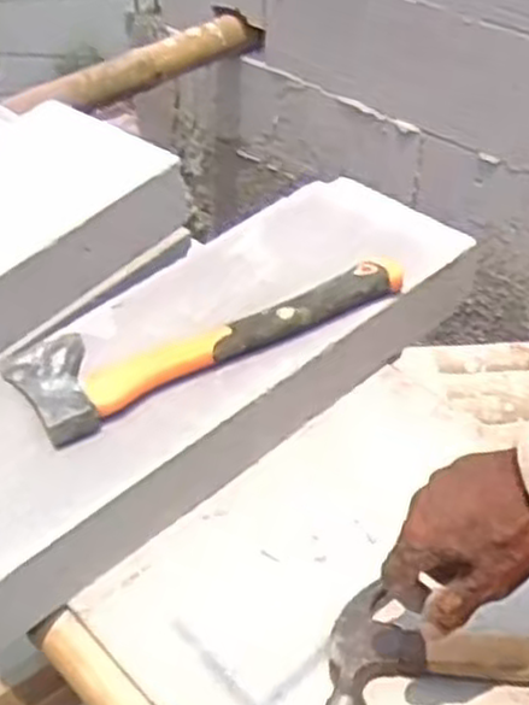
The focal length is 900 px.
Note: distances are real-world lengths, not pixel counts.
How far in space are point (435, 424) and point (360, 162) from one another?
97.2cm

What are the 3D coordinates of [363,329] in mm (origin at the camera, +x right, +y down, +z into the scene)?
(88, -20, 809)

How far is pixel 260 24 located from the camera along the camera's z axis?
68.06 inches

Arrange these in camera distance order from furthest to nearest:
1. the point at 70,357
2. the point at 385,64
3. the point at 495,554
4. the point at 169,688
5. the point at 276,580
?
1. the point at 385,64
2. the point at 70,357
3. the point at 276,580
4. the point at 169,688
5. the point at 495,554

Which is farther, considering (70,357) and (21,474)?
(70,357)

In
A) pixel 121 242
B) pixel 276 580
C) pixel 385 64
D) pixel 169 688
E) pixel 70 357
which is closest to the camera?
pixel 169 688

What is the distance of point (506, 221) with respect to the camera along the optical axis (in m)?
1.511

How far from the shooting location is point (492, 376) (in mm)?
1400

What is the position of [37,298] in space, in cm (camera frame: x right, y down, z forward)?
(-20.8, -4.9, 82.8)

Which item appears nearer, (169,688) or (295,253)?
(169,688)

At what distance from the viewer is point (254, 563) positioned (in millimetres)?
721

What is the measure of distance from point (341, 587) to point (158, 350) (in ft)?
0.817

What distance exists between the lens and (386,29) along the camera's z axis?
1.503 meters

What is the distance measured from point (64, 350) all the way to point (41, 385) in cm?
5.3

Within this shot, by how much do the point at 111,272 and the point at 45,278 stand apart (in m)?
0.072

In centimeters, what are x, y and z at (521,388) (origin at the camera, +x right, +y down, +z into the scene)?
(38.8, 5.6, 137.1)

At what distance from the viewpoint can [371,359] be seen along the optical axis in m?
0.838

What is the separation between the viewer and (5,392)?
0.779 m

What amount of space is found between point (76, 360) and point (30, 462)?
110 mm

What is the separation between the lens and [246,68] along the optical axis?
1.821 m

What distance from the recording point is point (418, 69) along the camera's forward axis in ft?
4.931

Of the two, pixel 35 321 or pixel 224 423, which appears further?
pixel 35 321

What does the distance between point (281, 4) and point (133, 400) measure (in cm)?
113.2
